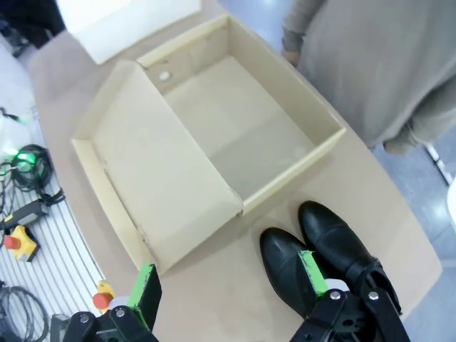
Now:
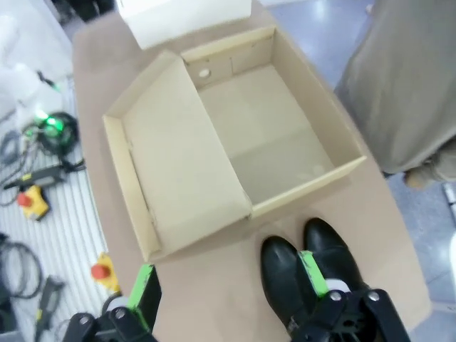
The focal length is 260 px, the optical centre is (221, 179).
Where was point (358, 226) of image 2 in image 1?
[351, 200]
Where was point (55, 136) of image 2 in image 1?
[28, 170]
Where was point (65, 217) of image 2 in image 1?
[55, 252]
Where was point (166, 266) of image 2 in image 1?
[167, 280]
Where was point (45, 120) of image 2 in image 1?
[16, 156]
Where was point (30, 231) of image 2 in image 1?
[23, 273]
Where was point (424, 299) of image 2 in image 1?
[433, 258]
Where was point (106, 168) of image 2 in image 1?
[85, 193]
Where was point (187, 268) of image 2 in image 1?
[189, 278]
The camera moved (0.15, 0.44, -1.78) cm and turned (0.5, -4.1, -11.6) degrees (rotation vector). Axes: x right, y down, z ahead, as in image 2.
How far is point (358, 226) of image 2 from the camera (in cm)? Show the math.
In image 1: (351, 200)
Lens distortion: too large to triangulate
Estimated depth ~ 42.7 cm
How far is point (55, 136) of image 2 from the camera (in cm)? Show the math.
In image 1: (28, 170)
Lens distortion: too large to triangulate
Estimated depth ~ 62.8 cm
